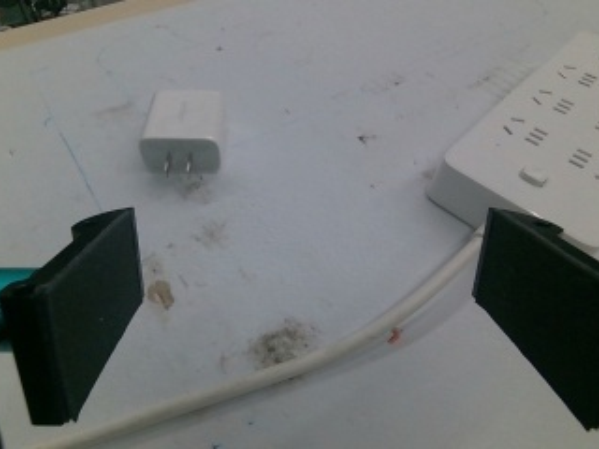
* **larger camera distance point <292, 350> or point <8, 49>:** point <8, 49>
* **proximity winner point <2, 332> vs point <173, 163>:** point <2, 332>
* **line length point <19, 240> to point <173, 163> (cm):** 9.4
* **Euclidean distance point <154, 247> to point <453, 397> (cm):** 16.1
